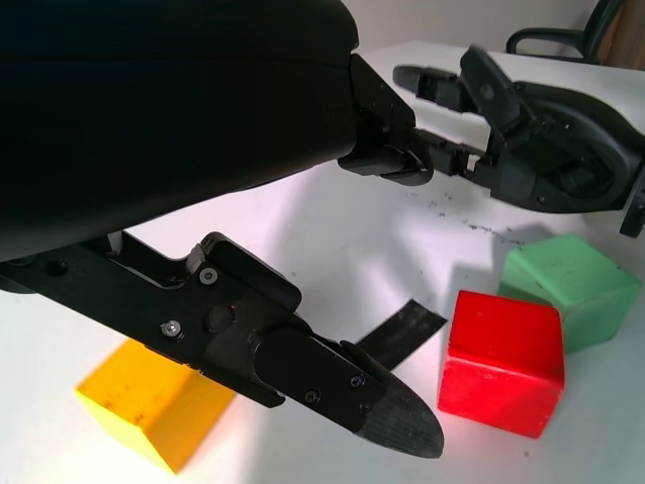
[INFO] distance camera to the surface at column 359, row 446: 203 mm
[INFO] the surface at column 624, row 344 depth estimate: 241 mm
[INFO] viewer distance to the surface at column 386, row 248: 312 mm
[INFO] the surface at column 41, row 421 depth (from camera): 229 mm
